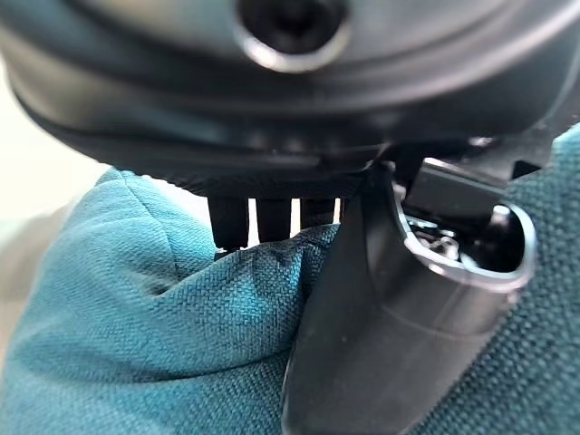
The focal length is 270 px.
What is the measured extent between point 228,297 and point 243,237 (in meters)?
0.05

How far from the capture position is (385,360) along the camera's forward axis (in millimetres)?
68

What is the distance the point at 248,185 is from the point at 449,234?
0.06 metres

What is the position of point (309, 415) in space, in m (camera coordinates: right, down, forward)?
(0.002, 0.055, 0.081)

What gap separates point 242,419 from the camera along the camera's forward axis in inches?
2.95

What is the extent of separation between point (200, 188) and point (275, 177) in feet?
0.07

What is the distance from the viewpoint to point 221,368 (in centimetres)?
7.4

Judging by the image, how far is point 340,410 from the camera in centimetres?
8.0

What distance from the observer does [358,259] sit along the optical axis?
68 millimetres

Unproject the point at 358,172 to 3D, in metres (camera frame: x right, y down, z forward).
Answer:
(0.015, -0.015, 0.072)

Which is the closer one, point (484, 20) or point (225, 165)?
point (484, 20)

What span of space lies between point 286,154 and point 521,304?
75 mm

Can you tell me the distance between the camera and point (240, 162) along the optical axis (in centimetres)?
6.2

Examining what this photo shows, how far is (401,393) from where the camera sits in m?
0.07

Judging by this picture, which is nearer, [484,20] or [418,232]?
[484,20]

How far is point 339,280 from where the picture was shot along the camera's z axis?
75 millimetres

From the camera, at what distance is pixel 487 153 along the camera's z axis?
2.46 inches

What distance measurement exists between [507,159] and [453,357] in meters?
0.05

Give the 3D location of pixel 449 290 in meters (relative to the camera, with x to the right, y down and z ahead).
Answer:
(0.029, 0.012, 0.055)
